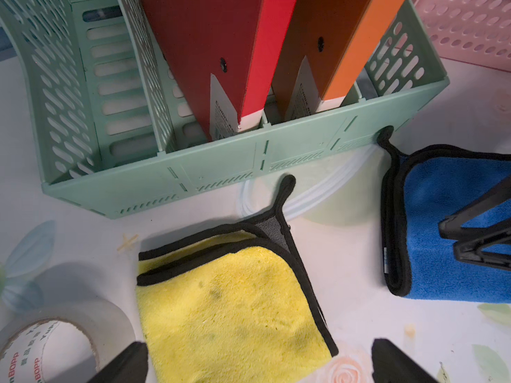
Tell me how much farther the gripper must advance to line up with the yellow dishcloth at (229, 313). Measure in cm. 8.6 cm.
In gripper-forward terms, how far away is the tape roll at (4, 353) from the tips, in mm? 49 mm.
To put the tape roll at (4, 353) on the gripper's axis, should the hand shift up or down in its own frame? Down.
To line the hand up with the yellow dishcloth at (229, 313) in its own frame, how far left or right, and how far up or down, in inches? Left: 1.1 in; down: 3.5 in.
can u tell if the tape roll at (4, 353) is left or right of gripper Left.
